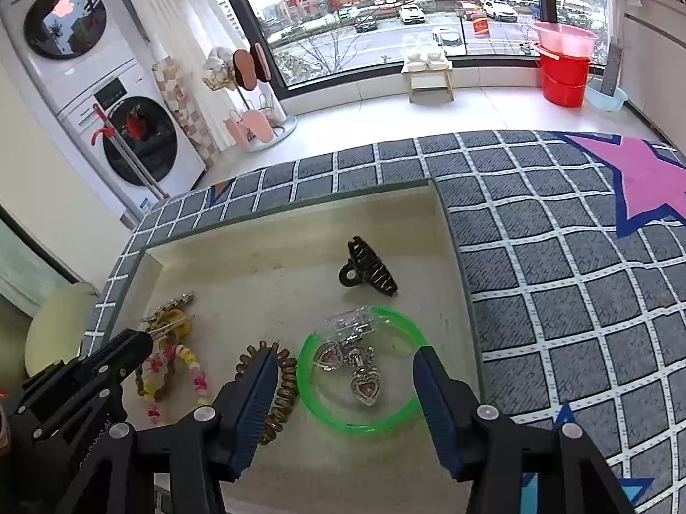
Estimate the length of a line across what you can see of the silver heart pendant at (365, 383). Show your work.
Real span: about 1.9 cm
Opposite edges: (365, 370), (365, 405)
Span in the image = 405 - 370 = 35 px
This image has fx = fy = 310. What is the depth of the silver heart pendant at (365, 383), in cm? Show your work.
Distance = focal length * real span / span in the image = 310 * 1.9 / 35 = 16.8 cm
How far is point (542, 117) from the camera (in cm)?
111.8
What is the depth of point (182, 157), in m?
1.461
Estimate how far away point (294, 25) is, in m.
1.326
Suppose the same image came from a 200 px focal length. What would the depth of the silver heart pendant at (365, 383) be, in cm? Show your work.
Distance = focal length * real span / span in the image = 200 * 1.9 / 35 = 10.9 cm
